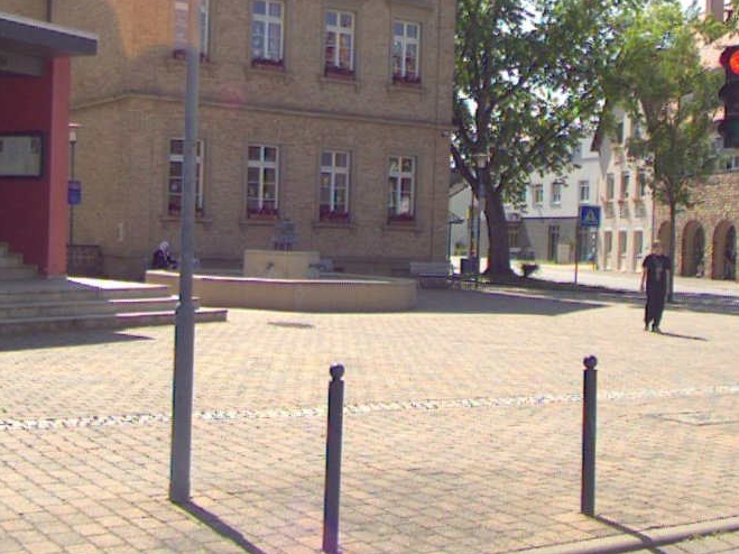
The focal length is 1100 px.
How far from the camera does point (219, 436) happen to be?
8029 millimetres

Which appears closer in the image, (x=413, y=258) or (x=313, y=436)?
(x=313, y=436)

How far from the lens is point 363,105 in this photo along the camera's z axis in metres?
34.0

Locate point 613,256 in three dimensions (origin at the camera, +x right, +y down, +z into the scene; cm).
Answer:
(1472, -127, 6891)

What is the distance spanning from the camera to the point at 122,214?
96.7ft

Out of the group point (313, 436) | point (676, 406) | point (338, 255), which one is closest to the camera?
point (313, 436)

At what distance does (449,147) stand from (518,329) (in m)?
25.5

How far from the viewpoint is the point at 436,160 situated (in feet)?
117

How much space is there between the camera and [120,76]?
29619 millimetres

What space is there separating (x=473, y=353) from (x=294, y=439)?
20.6ft

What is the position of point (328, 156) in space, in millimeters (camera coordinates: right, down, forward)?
(-1313, -3512, 33517)

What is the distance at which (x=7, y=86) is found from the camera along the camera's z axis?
1769cm

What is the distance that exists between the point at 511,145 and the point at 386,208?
9.19 metres

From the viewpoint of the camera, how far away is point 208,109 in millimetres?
30827

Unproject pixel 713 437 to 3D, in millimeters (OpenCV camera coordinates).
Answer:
(2689, 1218, 9016)

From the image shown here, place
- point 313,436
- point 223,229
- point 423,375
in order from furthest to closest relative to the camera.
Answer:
point 223,229, point 423,375, point 313,436

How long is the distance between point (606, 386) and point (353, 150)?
74.9 feet

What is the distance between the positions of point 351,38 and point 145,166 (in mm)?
7907

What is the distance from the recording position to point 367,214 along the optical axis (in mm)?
34316

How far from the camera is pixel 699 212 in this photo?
57071mm

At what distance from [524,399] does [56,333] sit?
20.0 ft

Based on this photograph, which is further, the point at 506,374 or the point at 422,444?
the point at 506,374

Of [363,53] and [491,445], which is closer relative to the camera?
[491,445]
